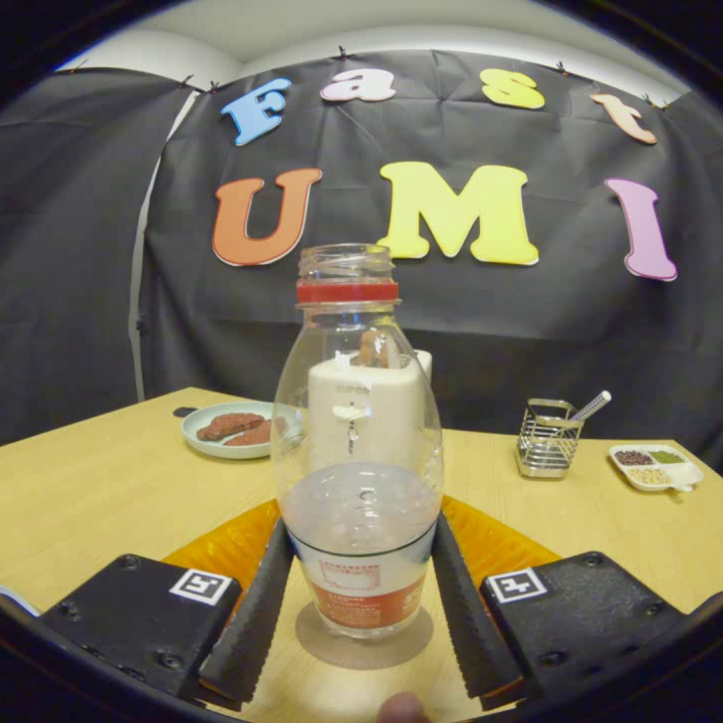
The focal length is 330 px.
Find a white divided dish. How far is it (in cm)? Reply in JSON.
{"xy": [201, 418], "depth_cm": 55.4}
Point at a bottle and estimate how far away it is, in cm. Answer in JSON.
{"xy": [356, 448], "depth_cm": 9.3}
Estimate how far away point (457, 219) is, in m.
0.596
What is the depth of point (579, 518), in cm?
27.5
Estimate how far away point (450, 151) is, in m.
0.579
